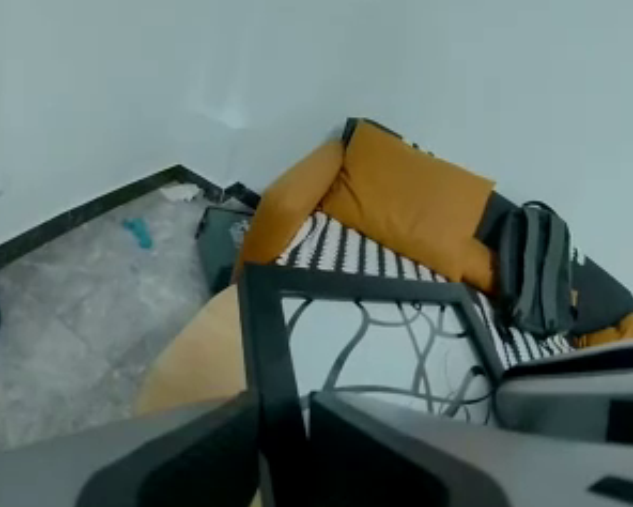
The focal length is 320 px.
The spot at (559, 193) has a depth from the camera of 110.2 cm.
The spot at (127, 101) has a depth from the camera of 91.6 cm.
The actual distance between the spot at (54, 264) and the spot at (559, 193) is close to 182.8 cm.
